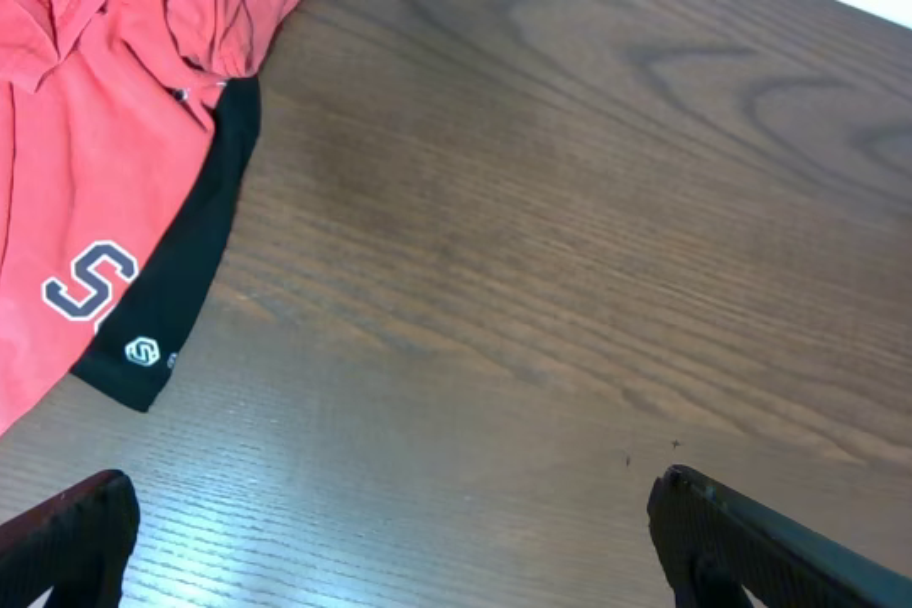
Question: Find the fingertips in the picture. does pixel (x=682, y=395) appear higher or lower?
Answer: Higher

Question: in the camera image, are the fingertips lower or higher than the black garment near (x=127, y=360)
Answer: Lower

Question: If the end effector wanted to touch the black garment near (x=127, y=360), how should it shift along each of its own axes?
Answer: Left 0.158 metres; down 0.099 metres; forward 0.203 metres

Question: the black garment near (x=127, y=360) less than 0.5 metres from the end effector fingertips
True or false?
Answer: True

